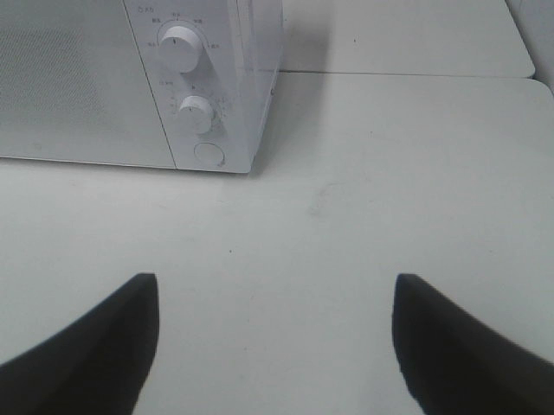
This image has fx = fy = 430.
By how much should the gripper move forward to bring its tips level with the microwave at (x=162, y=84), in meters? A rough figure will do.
It's 0.35 meters.
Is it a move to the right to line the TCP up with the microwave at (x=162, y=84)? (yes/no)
No.
